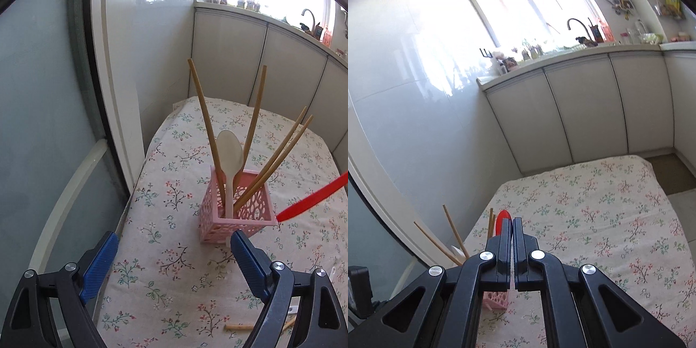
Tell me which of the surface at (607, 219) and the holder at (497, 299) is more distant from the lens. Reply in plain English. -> Between the surface at (607, 219) and the holder at (497, 299), the one lying at greater depth is the surface at (607, 219).
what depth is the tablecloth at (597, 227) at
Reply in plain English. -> The range from the camera to the tablecloth at (597, 227) is 37.0 cm.
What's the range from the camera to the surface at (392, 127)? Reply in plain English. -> Relative to the camera, the surface at (392, 127) sits at a depth of 40.1 cm.
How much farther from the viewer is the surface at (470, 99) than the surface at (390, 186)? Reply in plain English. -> The surface at (470, 99) is farther from the camera than the surface at (390, 186) by 54.1 cm.
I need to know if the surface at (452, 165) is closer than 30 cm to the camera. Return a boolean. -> false
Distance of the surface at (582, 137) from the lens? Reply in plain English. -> The estimated depth of the surface at (582, 137) from the camera is 97.9 cm.
